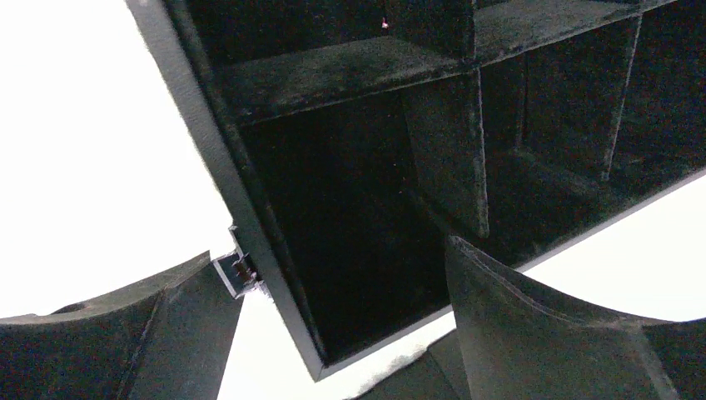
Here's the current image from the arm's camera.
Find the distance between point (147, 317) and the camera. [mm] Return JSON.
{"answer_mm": 78}
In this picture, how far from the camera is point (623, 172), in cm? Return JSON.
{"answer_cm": 18.7}
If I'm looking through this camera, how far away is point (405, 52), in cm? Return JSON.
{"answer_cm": 12.5}
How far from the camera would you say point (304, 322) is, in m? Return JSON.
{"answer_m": 0.115}
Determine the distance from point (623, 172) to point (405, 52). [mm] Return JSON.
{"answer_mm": 142}
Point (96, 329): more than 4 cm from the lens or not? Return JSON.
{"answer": true}
